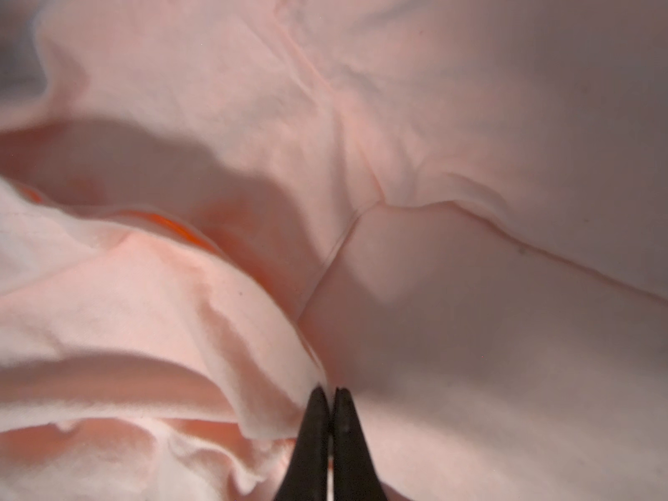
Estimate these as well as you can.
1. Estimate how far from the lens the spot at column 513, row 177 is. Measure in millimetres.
About 103 millimeters from the camera.
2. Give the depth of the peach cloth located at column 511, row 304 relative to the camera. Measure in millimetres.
About 107 millimeters.
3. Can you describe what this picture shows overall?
It is a close-up of soft, pale peach-pink fabric with folds, seams and shadows. The dark tips of a gripper reach in from the bottom edge, touching or hovering near the fabric, and a bit of brighter orange shows beneath a fold on the left.
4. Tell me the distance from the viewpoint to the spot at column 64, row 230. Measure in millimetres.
93 millimeters, roughly.
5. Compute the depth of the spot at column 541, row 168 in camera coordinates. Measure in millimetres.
The camera is 103 millimeters from the spot at column 541, row 168.
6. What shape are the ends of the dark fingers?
Narrow and tapered
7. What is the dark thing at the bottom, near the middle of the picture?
The gripper's fingertips
